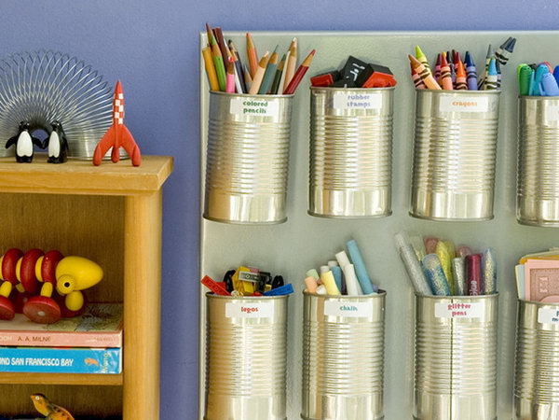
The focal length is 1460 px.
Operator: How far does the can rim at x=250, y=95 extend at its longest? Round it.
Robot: 7 centimetres.
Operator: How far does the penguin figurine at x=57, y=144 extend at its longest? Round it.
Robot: 4 centimetres.
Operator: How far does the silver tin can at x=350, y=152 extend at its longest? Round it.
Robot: 11 centimetres.
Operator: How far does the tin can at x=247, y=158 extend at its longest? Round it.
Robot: 11 centimetres.
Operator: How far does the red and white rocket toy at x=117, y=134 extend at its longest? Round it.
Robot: 7 centimetres.
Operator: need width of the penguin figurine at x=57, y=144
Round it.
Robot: 2 centimetres.
